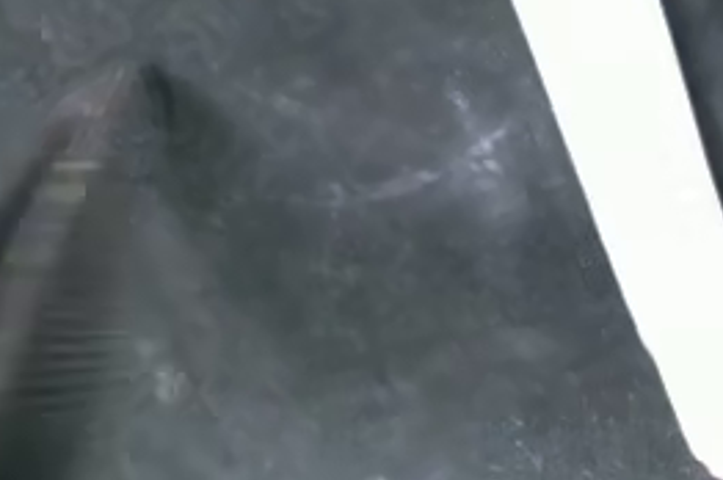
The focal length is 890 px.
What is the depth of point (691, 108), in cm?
12.2
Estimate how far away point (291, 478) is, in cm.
15.1
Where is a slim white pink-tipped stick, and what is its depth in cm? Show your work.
Location: (589, 34)
Opposite edges: (533, 60), (670, 17)
Span in pixels = sqrt((670 - 533)**2 + (60 - 17)**2) = 144 px
Real span ~ 1.8 cm
Depth = focal length * real span / span in pixels = 890 * 1.8 / 144 = 11.1 cm
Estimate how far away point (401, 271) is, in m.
0.133
